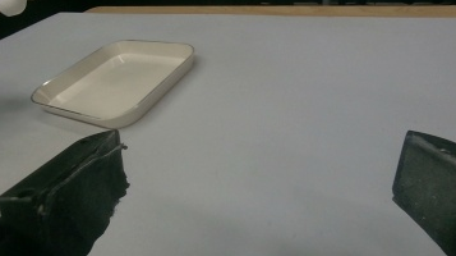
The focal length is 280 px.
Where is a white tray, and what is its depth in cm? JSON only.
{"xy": [102, 94], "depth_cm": 31.7}
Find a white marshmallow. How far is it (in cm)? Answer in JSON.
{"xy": [12, 0], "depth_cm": 24.6}
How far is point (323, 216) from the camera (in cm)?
16.7
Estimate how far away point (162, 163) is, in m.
0.221
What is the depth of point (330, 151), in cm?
20.4
